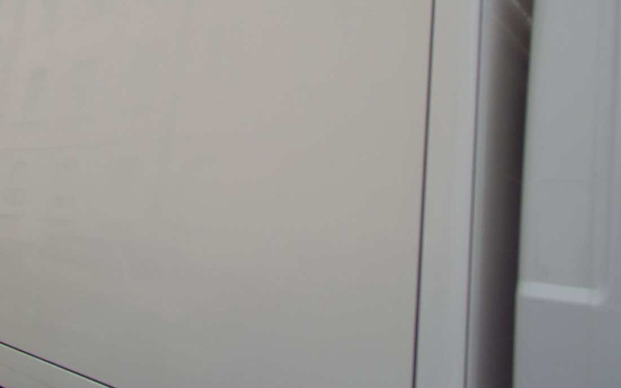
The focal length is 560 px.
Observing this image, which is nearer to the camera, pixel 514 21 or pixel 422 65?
pixel 514 21

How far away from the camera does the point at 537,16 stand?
1.12m

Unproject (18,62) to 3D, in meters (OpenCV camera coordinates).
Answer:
(-1.21, -0.53, 2.17)

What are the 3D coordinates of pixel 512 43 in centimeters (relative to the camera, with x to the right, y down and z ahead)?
(39, -29, 118)

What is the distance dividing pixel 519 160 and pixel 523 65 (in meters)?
0.18

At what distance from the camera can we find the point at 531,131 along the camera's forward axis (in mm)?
1136

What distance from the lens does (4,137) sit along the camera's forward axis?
190cm

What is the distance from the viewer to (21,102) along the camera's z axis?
2244 millimetres

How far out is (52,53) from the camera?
212cm

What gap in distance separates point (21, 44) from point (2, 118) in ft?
1.08

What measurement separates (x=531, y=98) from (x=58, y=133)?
5.48 ft

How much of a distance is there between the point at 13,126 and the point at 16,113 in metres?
0.43

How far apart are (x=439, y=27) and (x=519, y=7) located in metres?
0.22

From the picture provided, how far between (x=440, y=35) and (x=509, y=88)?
0.60ft

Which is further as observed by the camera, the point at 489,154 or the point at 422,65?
the point at 422,65

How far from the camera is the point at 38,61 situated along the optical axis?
2180 mm

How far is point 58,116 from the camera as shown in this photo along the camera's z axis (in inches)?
81.3

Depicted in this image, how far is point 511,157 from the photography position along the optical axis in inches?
43.0

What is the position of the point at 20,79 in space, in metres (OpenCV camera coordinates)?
(-1.21, -0.47, 2.18)

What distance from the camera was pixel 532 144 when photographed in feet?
3.78
